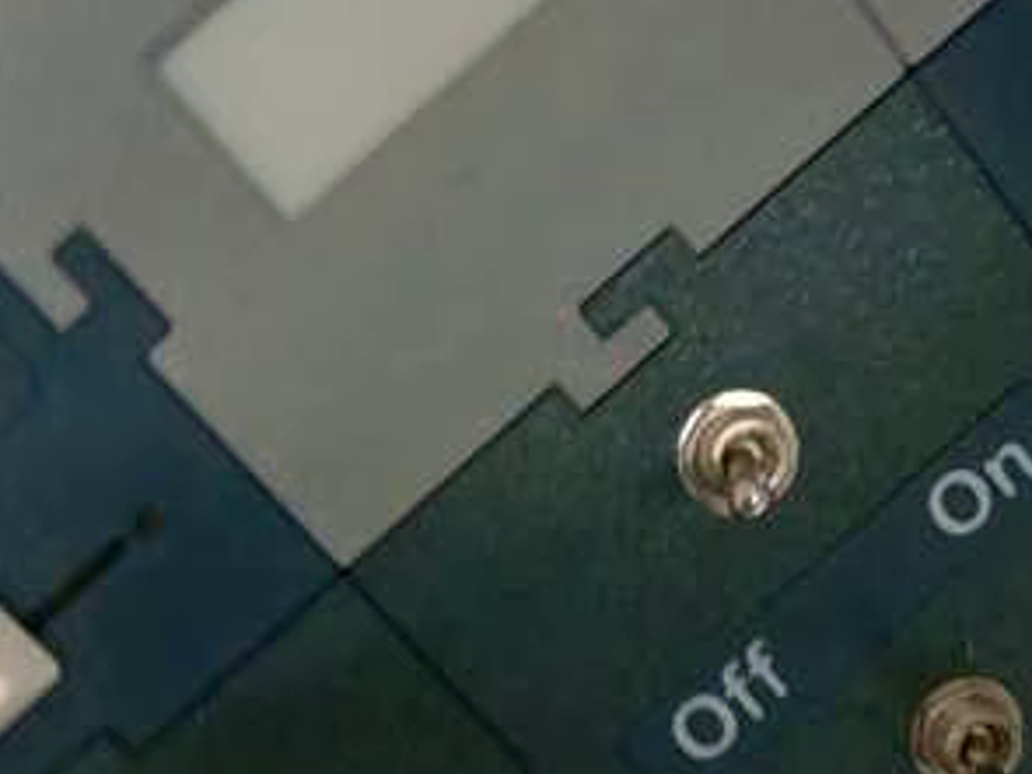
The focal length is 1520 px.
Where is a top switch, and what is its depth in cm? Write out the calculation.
Location: (718, 457)
Edge pixels: (738, 390), (738, 516)
Size in the image = 516 - 390 = 126 px
Real size ≈ 1.7 cm
Depth = focal length * real size / size in the image = 1520 * 1.7 / 126 = 20.5 cm
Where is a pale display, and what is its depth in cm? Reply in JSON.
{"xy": [372, 8], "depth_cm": 18.7}
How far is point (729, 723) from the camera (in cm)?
21.3
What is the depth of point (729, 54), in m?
0.195
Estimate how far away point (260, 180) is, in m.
0.188
